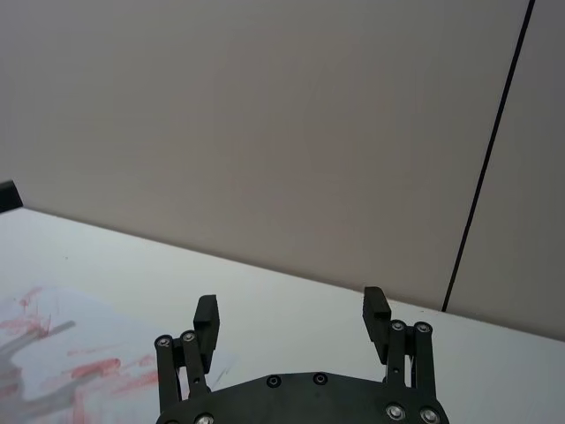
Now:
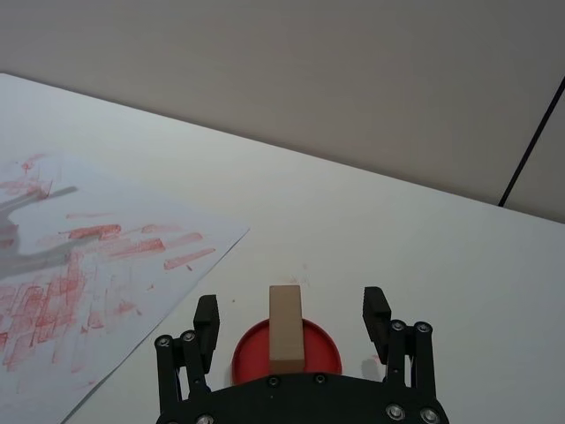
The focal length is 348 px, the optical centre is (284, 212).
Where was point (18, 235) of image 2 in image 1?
[22, 379]
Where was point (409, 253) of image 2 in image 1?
[372, 366]
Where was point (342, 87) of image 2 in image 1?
[306, 220]
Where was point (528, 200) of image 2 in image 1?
[463, 303]
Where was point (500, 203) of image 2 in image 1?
[443, 309]
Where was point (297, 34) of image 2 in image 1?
[267, 180]
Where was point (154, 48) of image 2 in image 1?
[143, 185]
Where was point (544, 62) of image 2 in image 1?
[454, 205]
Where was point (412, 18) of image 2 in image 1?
[355, 172]
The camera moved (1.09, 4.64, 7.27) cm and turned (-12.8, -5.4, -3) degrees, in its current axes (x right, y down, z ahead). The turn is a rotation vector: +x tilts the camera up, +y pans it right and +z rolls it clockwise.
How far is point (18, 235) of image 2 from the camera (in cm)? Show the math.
Same point in image 1: (22, 379)
Lens distortion: small
Without the rotation = (22, 379) rotated by (12.8, 5.4, 3) degrees = (80, 273)
Shift in x = 80 − 18 = 62 px
Pixels from centre = 80 − 284 = -204 px
Depth = (focal length × move right − pixels from centre × move ahead) ÷ shift = (348 × 1.09 − (-204) × 7.27) ÷ 62 = (379.32 − (-1483.08)) ÷ 62 = 1862.4 ÷ 62 = 30.0 cm
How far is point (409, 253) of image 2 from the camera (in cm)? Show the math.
Same point in image 1: (372, 366)
Lens distortion: small
Without the rotation = (372, 366) rotated by (12.8, 5.4, 3) degrees = (394, 288)
Shift in y = 288 − 253 = 35 px
Pixels from centre = 288 − 212 = 76 px
Depth = (focal length × move down − pixels from centre × move ahead) ÷ shift = (348 × 4.64 − 76 × 7.27) ÷ 35 = (1614.72 − 552.52) ÷ 35 = 1062.2 ÷ 35 = 30.3 cm
